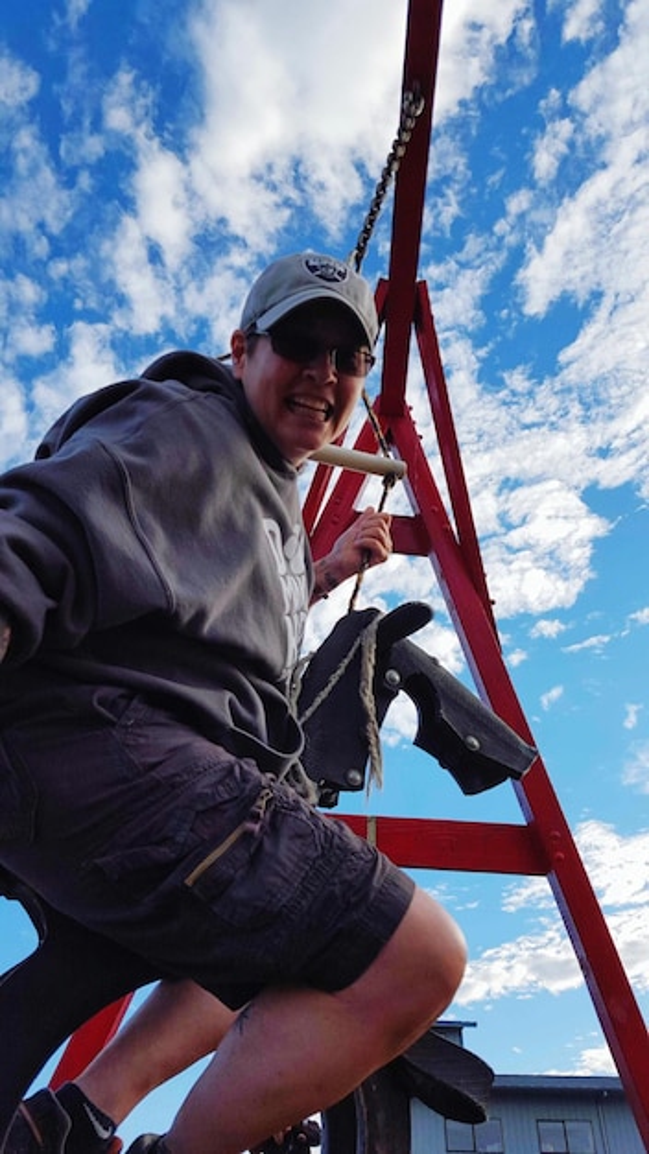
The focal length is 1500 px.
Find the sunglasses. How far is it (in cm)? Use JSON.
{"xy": [316, 349], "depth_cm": 198.5}
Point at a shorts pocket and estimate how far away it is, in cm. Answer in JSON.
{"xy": [260, 865], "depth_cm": 158.4}
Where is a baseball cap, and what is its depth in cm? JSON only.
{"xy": [306, 288], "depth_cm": 198.2}
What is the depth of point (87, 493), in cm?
165.4
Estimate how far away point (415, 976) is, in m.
1.59
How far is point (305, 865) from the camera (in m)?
1.59
